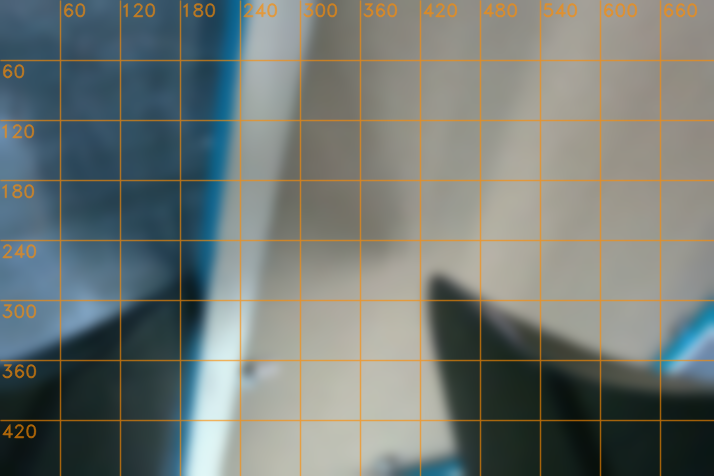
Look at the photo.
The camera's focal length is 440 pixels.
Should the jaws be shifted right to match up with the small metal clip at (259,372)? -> No
